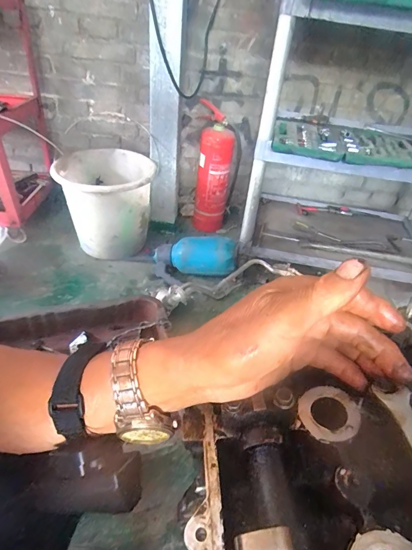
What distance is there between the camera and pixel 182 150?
1.391 metres

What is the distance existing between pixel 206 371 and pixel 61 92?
4.312 ft

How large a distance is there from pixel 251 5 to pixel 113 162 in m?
0.653

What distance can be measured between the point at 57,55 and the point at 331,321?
1.307 meters

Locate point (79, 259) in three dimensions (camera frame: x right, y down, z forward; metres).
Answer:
(-0.454, -0.057, 1.193)

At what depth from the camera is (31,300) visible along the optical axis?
1013 millimetres

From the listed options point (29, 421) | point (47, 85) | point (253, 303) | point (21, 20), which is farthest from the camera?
point (47, 85)

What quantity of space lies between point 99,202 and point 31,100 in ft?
1.689

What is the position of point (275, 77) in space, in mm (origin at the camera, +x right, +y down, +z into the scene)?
(177, -501, 842)

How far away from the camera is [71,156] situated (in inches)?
46.74

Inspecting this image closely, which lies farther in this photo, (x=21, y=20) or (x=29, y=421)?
(x=21, y=20)

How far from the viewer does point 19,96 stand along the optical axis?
1177mm

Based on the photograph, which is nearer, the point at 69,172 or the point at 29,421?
the point at 29,421

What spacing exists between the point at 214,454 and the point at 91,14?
1285mm

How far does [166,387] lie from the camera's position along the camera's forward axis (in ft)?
0.696

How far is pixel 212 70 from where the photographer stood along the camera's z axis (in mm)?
1130

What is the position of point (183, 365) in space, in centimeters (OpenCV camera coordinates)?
(-1.4, 5.5, 20.1)

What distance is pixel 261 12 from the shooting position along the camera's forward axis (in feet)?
3.394

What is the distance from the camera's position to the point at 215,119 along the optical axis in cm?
114.3

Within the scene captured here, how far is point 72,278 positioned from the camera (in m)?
1.091

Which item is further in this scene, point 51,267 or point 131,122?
point 131,122

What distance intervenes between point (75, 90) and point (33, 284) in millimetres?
704

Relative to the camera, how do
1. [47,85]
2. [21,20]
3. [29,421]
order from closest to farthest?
[29,421] < [21,20] < [47,85]
